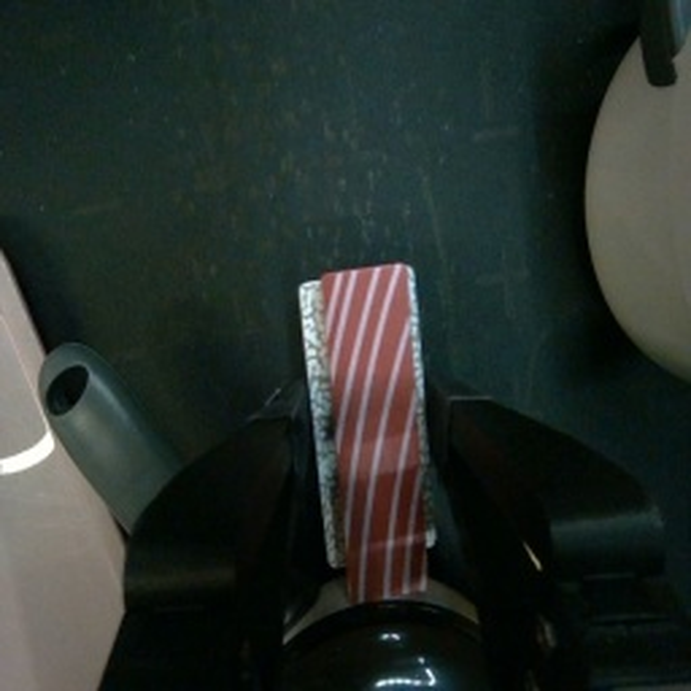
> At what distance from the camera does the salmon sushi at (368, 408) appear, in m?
0.127
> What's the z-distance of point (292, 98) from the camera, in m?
0.151
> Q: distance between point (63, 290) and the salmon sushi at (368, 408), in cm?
11.2
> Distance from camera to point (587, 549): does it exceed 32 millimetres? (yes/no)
Yes
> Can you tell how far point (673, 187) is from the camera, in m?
0.111
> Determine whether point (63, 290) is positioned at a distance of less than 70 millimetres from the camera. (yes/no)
No
